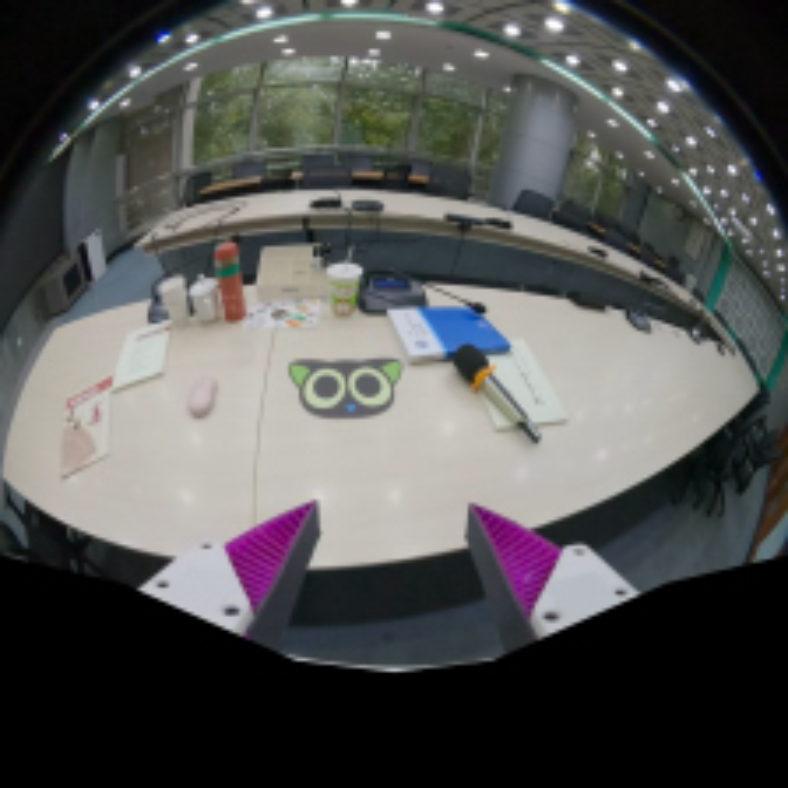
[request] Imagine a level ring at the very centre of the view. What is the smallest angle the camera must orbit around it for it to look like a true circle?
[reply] around 43 deg
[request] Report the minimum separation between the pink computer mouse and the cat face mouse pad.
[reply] around 16.5 centimetres
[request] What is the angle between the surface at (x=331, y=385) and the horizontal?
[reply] around 1 deg
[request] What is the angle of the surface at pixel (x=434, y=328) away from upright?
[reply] around 89 deg
